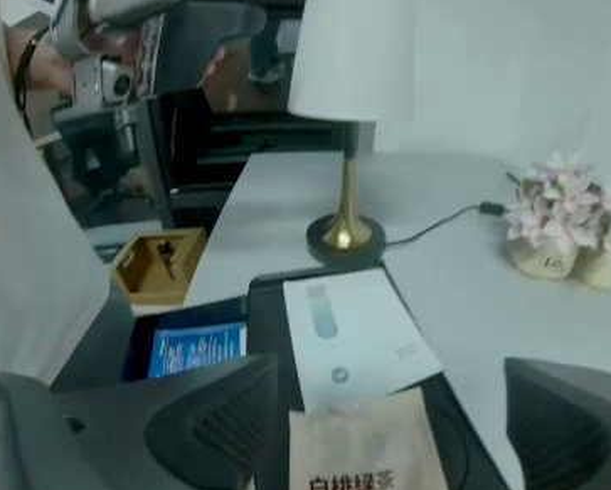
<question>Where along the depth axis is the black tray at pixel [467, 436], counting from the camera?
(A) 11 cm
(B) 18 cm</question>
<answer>A</answer>
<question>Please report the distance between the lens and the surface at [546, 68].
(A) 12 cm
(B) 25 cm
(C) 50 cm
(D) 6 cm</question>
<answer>C</answer>
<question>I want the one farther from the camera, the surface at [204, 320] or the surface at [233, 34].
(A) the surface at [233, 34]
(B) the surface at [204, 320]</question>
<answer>B</answer>
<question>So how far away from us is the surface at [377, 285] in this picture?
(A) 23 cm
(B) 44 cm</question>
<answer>A</answer>
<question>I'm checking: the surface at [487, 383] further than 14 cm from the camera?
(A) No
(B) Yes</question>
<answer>B</answer>
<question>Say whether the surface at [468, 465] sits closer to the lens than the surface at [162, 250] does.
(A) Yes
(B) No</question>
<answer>A</answer>
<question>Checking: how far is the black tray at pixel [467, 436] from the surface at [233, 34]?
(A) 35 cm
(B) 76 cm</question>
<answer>A</answer>
